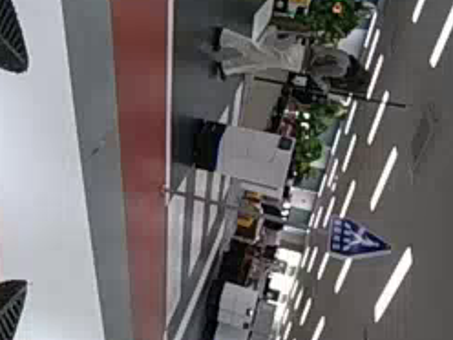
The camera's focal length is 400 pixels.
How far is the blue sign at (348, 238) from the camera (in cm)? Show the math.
Real size ≈ 40.7 cm
Opposite edges: (329, 238), (380, 238)
Size in pixels = 380 - 329 = 51 px
Depth = focal length × real size / size in pixels = 400 × 40.7 / 51 = 319.2 cm
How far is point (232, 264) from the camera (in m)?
9.308
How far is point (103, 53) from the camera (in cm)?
222.2
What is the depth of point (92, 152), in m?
2.389
